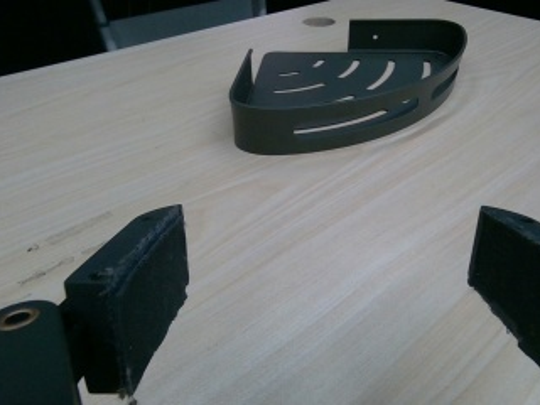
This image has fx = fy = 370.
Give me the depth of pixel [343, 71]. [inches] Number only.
16
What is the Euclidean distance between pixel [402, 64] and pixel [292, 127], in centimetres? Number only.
21
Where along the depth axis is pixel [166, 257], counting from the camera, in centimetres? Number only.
9
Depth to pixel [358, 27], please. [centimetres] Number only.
42
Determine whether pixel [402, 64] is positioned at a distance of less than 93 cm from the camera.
Yes.
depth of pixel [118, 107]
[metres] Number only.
0.36
